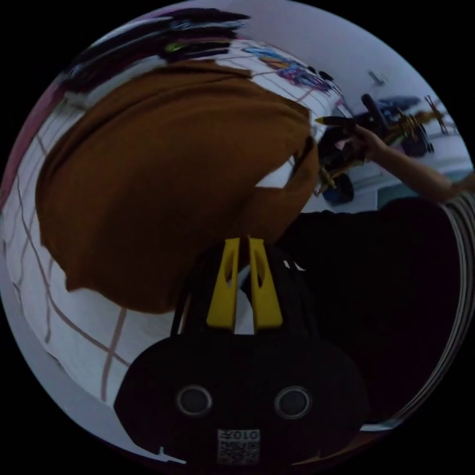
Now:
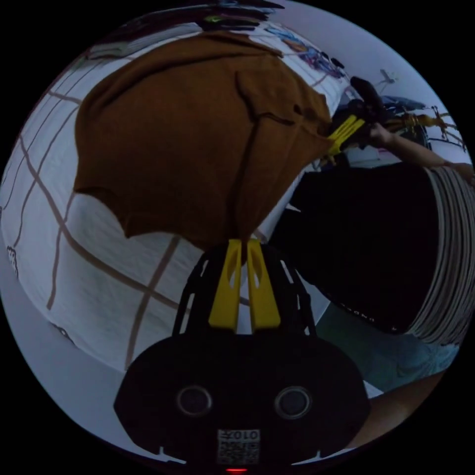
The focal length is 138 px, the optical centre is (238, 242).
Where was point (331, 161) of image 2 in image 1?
[331, 185]
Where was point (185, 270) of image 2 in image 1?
[134, 343]
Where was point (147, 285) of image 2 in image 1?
[108, 348]
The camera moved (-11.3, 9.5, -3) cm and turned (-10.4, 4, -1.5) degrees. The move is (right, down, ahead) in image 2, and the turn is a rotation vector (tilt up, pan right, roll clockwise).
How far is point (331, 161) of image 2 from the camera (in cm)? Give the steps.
Match in image 1: (331, 185)
Lens distortion: too large to triangulate
Depth ≈ 107.2 cm
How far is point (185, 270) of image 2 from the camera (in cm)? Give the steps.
Match in image 1: (134, 343)
Lens distortion: too large to triangulate
Depth ≈ 20.1 cm
